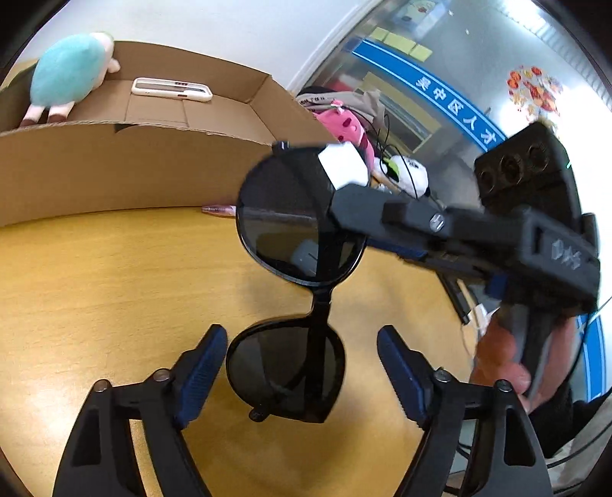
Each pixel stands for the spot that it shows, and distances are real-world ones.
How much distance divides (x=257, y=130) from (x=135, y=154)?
0.297 meters

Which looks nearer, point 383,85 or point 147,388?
point 147,388

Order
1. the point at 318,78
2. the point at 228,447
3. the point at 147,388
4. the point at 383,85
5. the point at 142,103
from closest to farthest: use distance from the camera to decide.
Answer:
the point at 147,388 < the point at 228,447 < the point at 142,103 < the point at 383,85 < the point at 318,78

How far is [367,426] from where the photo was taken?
0.159m

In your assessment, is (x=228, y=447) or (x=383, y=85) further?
(x=383, y=85)

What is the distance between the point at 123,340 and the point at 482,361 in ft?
0.736

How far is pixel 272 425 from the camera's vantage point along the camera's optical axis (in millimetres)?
125

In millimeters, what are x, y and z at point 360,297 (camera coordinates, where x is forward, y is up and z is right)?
(255, -37, 65)

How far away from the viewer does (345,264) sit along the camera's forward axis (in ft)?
0.296

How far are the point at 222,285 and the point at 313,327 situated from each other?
3.62 inches

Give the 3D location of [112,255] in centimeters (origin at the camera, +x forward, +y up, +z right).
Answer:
(12.2, 0.6, -13.0)

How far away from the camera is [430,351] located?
0.283 meters

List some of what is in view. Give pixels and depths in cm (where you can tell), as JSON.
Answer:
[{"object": "black sunglasses", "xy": [291, 268], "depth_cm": 8.8}, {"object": "wooden table", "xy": [96, 306]}]

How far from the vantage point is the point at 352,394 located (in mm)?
173

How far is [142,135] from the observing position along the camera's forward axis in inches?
3.73

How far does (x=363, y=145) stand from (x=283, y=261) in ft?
1.803

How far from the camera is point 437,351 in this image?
0.293 metres

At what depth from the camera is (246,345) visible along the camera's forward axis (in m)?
0.107
